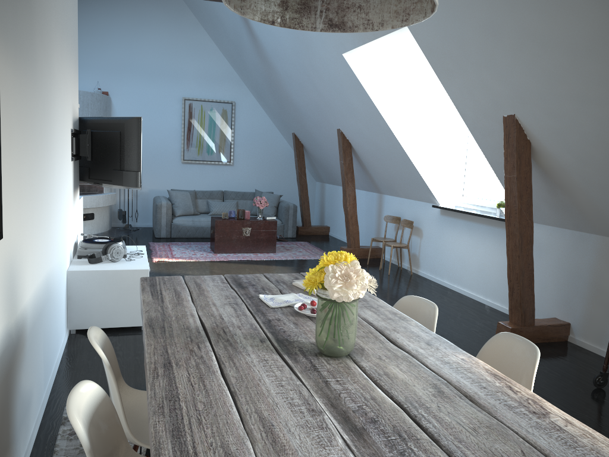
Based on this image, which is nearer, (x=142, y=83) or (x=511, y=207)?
(x=511, y=207)

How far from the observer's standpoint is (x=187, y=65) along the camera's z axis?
9.63 metres

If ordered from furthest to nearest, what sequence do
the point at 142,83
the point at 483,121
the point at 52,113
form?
1. the point at 142,83
2. the point at 483,121
3. the point at 52,113

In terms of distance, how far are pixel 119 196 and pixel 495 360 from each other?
27.4ft

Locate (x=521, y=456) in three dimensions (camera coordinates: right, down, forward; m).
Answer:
(0.52, 0.55, 1.26)

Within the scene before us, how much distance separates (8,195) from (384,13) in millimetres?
1609

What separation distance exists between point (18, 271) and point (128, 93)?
781 cm

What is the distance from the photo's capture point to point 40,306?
2.84m

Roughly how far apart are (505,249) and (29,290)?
4369 mm

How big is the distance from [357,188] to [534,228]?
4.07 meters

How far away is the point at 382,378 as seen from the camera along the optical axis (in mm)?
1666

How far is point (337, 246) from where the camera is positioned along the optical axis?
28.7ft

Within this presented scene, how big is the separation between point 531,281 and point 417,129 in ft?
8.19

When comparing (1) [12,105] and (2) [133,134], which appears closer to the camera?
(1) [12,105]

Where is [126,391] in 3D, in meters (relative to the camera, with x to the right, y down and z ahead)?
(-0.73, 0.67, 2.16)

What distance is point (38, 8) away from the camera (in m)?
2.73

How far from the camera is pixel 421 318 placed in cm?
255

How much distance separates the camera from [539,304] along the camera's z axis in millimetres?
4887

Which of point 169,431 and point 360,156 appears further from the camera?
point 360,156

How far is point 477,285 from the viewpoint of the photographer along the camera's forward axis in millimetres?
5754

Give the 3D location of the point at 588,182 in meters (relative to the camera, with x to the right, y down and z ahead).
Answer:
(2.11, -0.34, 3.93)

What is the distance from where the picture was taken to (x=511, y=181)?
4.22 metres

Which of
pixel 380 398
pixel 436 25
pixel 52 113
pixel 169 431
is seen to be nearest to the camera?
pixel 169 431
